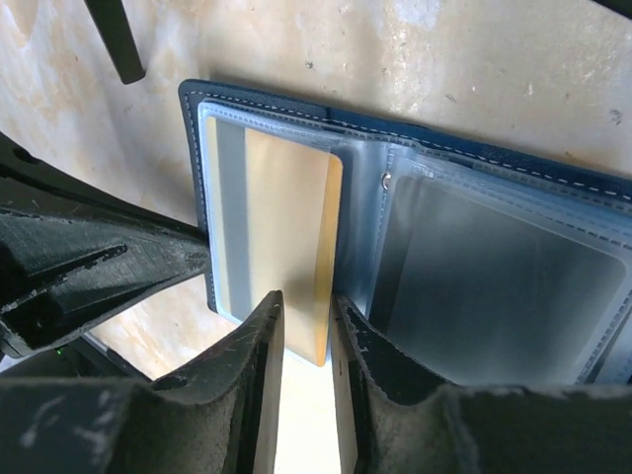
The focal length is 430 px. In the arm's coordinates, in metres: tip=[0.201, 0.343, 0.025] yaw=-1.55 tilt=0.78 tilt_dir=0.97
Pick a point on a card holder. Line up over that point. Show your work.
Card holder: at (619, 298)
Going straight down, the gripper lands at: (307, 298)
Offset right in the image ~ 0.085 m
Offset up in the image ~ 0.033 m
Image right, in the arm's axes = (cos(yaw), sin(yaw)) = (cos(-1.55), sin(-1.55)) = (0.021, -1.000)
Image up, in the arm's axes = (-sin(yaw), cos(yaw)) = (1.000, 0.021)
Move = offset right * image right + offset up * image up = 0.085 * (0.021, -1.000) + 0.033 * (1.000, 0.021) = (0.035, -0.084) m
Target = tip + move = (0.201, 0.343) + (0.035, -0.084) = (0.236, 0.259) m
Distance to move = sqrt(0.035**2 + (-0.084)**2) = 0.091 m
Lined up before moving (within 0.02 m)? 0.091 >= 0.02, so no
